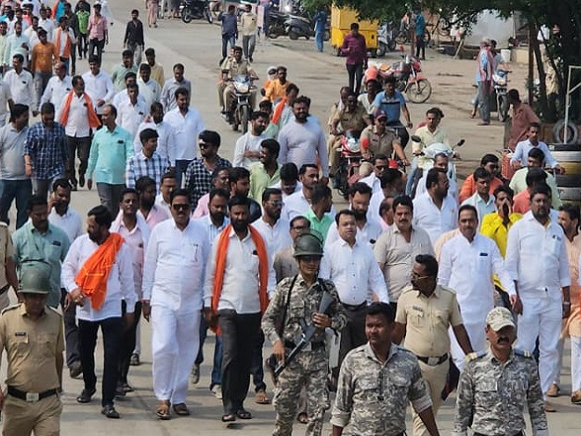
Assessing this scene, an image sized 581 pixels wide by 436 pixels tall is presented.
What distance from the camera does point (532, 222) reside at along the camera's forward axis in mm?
13540

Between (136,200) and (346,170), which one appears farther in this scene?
(346,170)

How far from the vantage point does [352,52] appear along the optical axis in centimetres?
3383

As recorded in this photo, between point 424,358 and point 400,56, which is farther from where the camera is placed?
point 400,56

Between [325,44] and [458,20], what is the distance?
75.7 ft

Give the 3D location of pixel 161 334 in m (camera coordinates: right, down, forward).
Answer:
(-0.95, 0.86, 12.90)

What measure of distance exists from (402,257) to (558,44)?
1474 cm

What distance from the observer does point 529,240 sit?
44.4 feet

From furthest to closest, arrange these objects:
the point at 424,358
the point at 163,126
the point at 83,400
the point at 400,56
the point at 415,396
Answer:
1. the point at 400,56
2. the point at 163,126
3. the point at 83,400
4. the point at 424,358
5. the point at 415,396

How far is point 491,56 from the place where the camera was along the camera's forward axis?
3218 cm

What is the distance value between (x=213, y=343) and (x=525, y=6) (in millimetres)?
11793

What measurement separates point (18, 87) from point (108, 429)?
12054 millimetres

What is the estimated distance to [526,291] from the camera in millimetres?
13626

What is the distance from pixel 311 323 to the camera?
1174 cm

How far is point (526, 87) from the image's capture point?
38.1m

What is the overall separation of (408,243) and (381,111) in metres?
9.19

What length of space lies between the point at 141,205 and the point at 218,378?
152cm

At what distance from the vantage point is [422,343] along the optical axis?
11274 mm

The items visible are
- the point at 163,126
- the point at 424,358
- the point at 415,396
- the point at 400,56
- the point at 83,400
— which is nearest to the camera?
the point at 415,396

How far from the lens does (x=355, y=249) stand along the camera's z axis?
12.7 metres

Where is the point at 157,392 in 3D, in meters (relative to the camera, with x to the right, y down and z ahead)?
(-1.00, 1.31, 13.18)

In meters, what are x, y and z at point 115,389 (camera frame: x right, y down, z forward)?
(-1.31, 1.27, 13.09)

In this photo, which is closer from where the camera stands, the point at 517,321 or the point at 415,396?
the point at 415,396
